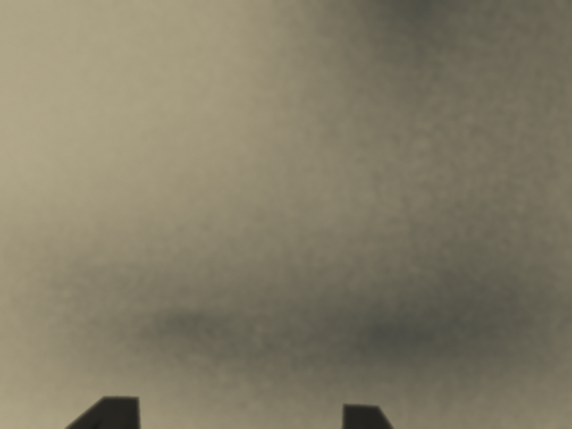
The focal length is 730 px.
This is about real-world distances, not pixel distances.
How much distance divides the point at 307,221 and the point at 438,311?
29 mm

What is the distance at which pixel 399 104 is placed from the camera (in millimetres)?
111

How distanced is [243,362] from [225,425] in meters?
0.017

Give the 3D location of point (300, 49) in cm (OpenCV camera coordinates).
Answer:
(0.2, -2.4, 10.9)

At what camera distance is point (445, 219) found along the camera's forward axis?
119mm

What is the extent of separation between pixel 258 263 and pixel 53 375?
0.163ft

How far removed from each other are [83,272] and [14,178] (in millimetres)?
20

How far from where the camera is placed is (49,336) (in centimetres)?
14.0

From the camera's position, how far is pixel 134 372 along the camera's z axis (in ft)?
0.466

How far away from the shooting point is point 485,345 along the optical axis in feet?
0.427

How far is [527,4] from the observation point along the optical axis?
10.2cm

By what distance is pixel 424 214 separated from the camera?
0.119 meters

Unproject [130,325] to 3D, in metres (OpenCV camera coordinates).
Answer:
(-0.029, 0.021, 0.137)

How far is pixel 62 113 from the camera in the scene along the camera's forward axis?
0.118 metres

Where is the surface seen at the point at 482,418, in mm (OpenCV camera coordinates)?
(37, 39, 138)

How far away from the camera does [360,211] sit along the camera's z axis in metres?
0.120
